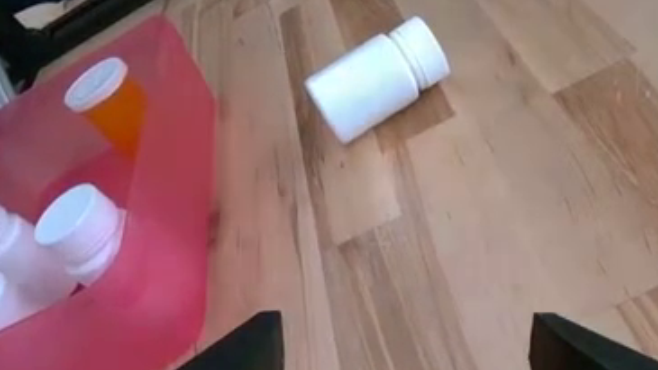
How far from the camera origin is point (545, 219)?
0.765 feet

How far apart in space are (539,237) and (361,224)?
0.088 m

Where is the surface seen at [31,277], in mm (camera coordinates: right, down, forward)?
(-161, 50, 322)

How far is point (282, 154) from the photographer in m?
0.358

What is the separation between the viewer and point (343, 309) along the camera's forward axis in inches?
9.95

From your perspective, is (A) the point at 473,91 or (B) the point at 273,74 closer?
(A) the point at 473,91

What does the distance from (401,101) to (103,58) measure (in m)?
0.229

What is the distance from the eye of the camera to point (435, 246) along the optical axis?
252mm

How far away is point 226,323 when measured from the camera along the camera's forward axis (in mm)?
282

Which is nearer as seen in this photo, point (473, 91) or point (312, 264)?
point (312, 264)

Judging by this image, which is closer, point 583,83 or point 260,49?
point 583,83

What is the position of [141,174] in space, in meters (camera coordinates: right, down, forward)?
(-0.090, -0.005, 0.287)

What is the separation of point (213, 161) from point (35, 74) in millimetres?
450

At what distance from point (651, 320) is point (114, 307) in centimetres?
20.8

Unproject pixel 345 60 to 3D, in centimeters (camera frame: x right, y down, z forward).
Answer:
(0.9, -6.6, 31.8)

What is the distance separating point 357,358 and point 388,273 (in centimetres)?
4.1

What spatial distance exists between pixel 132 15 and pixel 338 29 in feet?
1.208

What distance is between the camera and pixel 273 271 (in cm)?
29.1

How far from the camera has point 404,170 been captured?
295mm

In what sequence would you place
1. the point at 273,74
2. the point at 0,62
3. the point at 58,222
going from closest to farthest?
the point at 58,222 → the point at 273,74 → the point at 0,62

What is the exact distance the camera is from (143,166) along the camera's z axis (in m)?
0.290

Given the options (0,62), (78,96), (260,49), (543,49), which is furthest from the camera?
(0,62)

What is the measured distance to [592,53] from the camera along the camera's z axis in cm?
28.7
